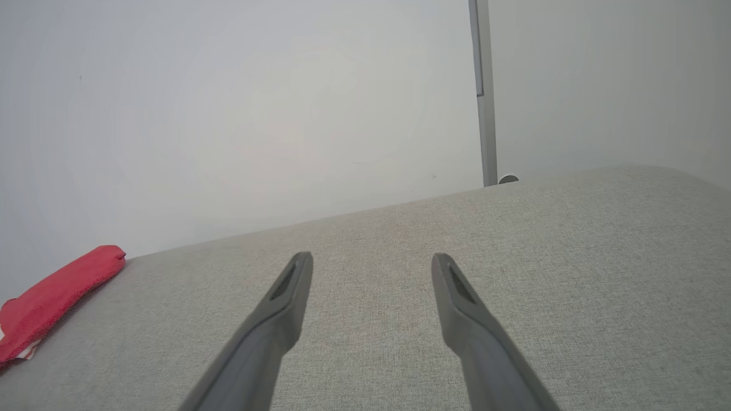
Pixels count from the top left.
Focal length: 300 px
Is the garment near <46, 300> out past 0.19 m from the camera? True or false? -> True.
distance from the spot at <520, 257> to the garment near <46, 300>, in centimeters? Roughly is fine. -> 63 cm.
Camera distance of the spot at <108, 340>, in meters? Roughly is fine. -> 0.35 m.
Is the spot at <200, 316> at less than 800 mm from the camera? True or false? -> True.
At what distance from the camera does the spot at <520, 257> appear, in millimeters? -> 278 mm.
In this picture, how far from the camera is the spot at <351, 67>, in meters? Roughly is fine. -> 0.53 m.
